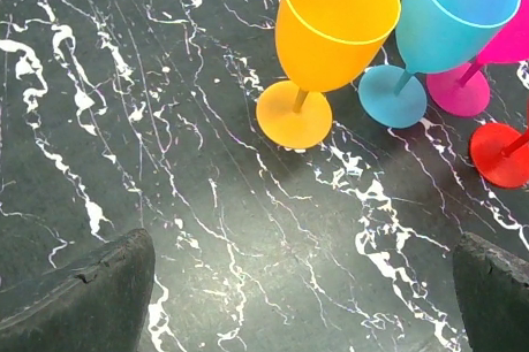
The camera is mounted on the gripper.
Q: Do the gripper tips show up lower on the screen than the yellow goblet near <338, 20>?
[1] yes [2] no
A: 1
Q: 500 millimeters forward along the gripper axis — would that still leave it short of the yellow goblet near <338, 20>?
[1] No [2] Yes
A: 1
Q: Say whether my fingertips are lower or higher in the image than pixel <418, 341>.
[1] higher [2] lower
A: 1
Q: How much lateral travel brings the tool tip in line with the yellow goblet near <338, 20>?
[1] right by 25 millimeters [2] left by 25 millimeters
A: 1
